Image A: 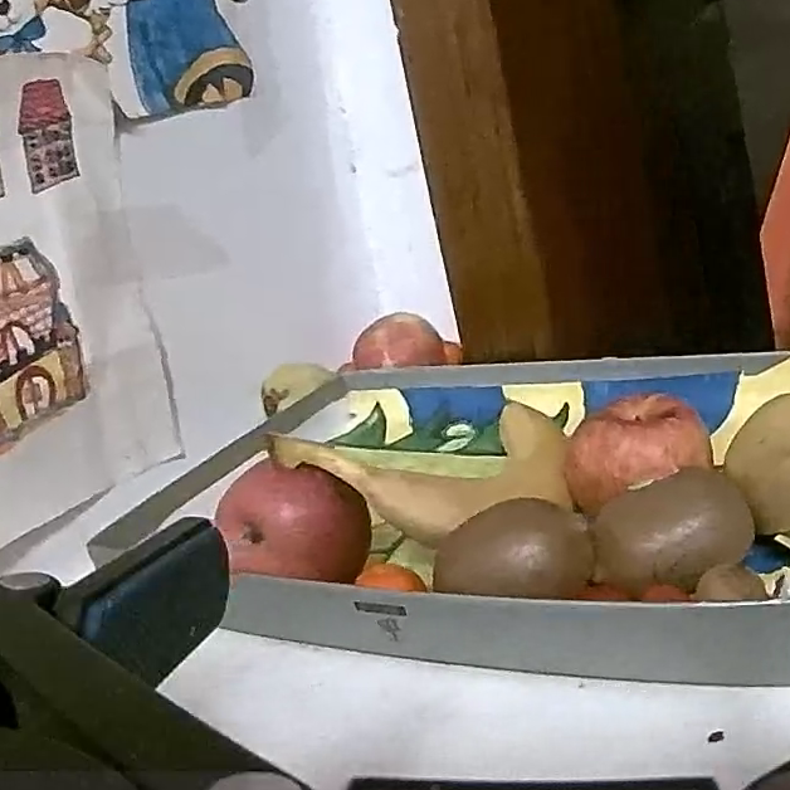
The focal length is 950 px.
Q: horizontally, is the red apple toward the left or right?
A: right
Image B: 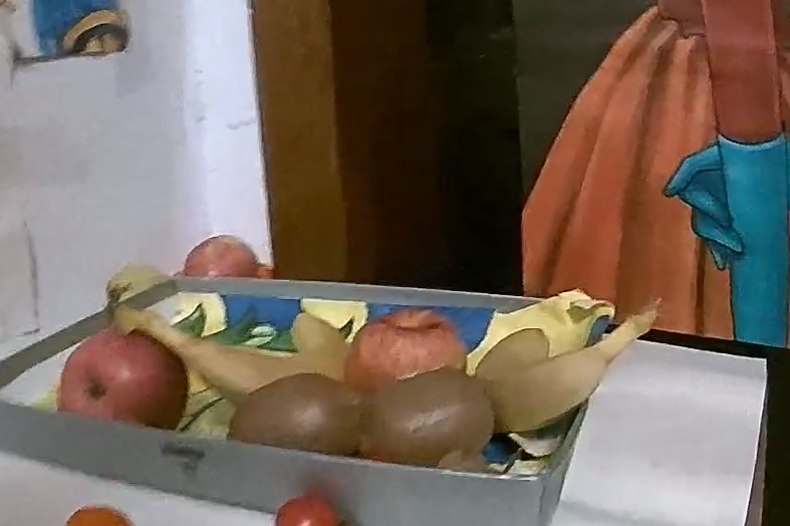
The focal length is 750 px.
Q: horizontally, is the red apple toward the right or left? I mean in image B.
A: left
